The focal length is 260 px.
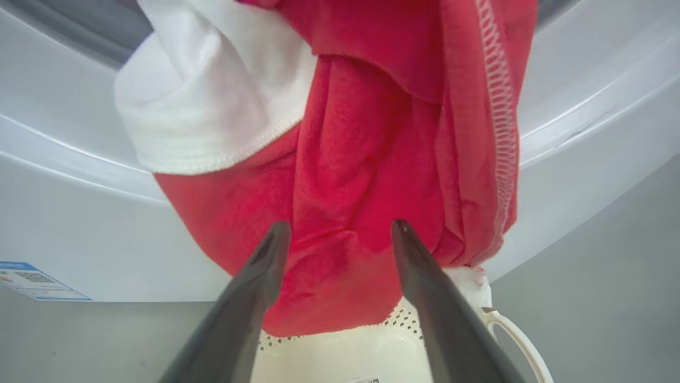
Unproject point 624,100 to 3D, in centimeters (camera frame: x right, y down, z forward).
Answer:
(15.5, -4.6, 13.4)

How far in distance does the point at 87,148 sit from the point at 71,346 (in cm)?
30.7

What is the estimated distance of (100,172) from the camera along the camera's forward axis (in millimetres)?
156

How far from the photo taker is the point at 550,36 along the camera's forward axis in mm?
120

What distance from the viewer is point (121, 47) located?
0.441 ft

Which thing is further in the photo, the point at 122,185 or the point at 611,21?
the point at 122,185

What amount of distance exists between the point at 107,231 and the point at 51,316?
252 mm

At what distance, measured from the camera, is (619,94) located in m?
0.132

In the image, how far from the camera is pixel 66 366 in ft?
0.902

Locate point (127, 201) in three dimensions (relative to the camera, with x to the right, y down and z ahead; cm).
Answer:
(-14.3, 1.1, 17.3)

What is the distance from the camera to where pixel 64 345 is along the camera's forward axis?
0.287 meters

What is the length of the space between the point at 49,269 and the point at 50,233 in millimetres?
81

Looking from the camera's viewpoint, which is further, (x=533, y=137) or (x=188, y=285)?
(x=188, y=285)

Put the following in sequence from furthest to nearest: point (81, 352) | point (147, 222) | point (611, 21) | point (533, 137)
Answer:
point (81, 352) → point (147, 222) → point (533, 137) → point (611, 21)

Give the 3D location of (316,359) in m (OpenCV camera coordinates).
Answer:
(-0.028, 0.210, 0.313)

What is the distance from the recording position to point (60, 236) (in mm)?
187

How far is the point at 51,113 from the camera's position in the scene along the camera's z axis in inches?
5.00

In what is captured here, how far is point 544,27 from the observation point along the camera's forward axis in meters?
0.117

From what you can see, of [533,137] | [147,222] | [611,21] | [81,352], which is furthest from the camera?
[81,352]

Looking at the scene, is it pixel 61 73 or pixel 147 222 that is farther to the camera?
pixel 147 222

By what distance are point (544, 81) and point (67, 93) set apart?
24.4cm

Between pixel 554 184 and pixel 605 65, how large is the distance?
0.088 m

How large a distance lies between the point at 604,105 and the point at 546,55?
1.90 inches
